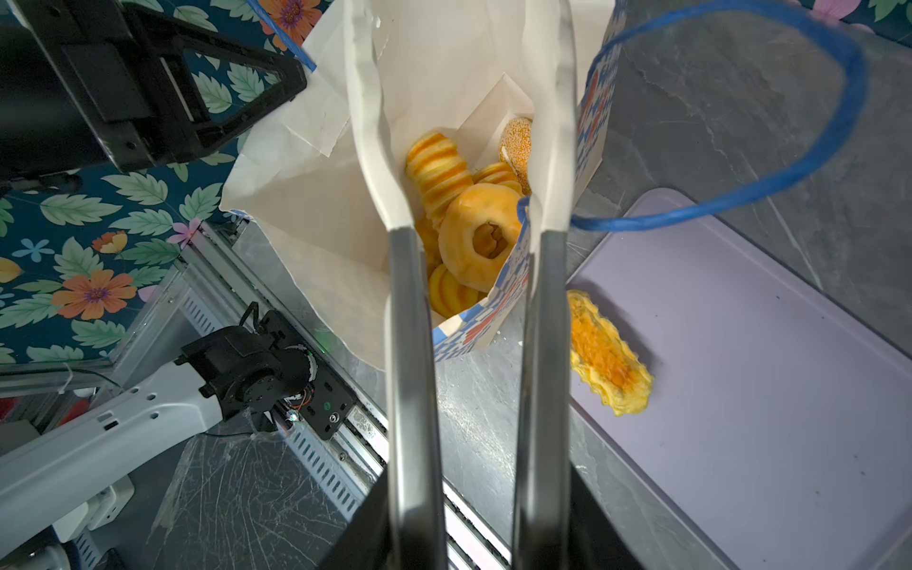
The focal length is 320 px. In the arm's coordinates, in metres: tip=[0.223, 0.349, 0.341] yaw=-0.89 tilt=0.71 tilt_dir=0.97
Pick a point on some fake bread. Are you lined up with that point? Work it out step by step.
Fake bread: pixel (473, 236)
Where the gripper would land if lowered vertically: (473, 457)
Offset right in the picture: about -0.050 m
Offset up in the picture: about 0.135 m
Picture right, in the arm's axes = (cos(yaw), sin(yaw)) = (cos(-0.89), sin(-0.89)) = (0.629, -0.777)
Picture up, in the arm's axes = (-sin(yaw), cos(yaw)) = (0.777, 0.629)
Move = offset right * picture right + offset up * picture up = -0.050 * (0.629, -0.777) + 0.135 * (0.777, 0.629) = (0.073, 0.124) m
New position = tip + move = (0.223, 0.349) + (0.073, 0.124) = (0.296, 0.473) m
Distance to move = sqrt(0.073^2 + 0.124^2) = 0.144 m
Lined up (within 0.02 m)? 0.144 >= 0.02, so no
